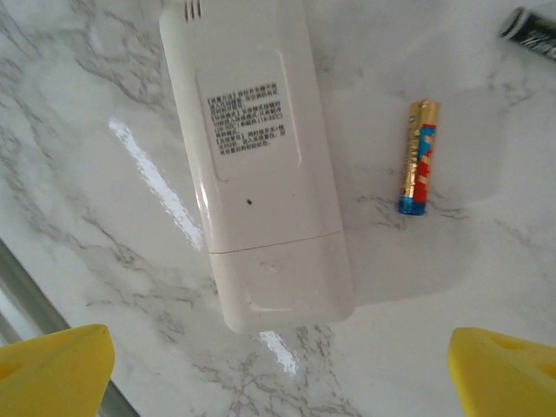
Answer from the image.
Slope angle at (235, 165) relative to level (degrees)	1°
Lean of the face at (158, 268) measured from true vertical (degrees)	90°
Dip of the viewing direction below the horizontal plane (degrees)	81°
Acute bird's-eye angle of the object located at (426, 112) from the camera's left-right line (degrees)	79°
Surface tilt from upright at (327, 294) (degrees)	71°
